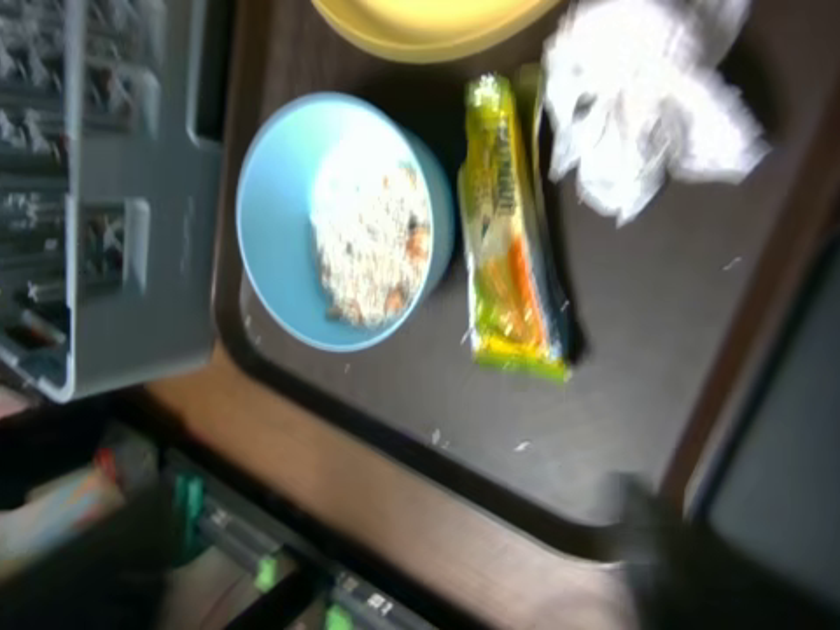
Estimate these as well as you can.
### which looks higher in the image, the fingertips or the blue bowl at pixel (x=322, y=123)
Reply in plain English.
In the image, the blue bowl at pixel (x=322, y=123) appears higher than the fingertips.

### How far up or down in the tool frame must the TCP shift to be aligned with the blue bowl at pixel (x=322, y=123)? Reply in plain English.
In the gripper frame, the vertical correction needed to align with the blue bowl at pixel (x=322, y=123) is 4.1 cm up.

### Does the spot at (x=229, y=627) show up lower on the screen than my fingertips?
Yes.

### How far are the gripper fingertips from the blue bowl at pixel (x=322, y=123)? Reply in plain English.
The gap from the gripper tips to the blue bowl at pixel (x=322, y=123) is around 21.9 cm.

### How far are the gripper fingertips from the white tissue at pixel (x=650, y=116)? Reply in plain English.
The gap from the gripper tips to the white tissue at pixel (x=650, y=116) is around 17.6 cm.

